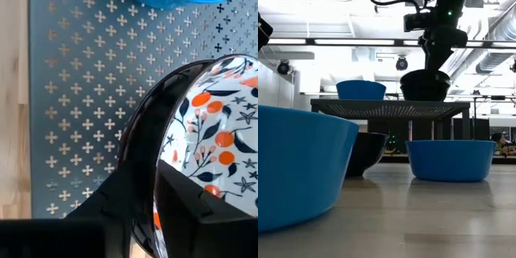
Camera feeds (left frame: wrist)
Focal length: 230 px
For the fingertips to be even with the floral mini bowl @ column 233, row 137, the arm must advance 2.3 in.
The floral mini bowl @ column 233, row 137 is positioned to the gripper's right.
